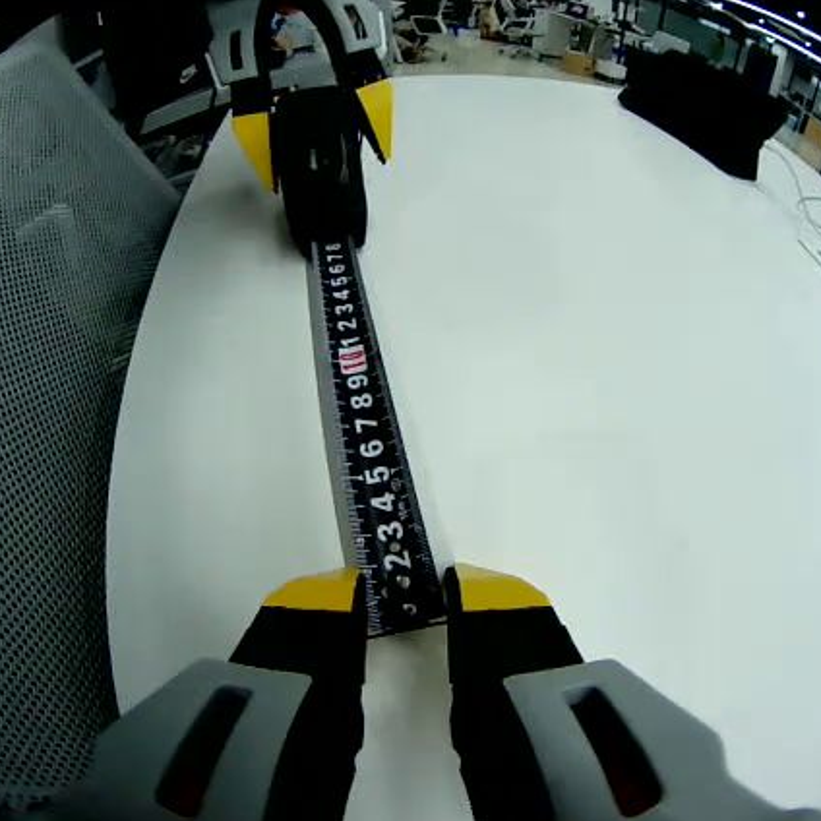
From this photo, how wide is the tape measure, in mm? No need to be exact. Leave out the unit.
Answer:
27
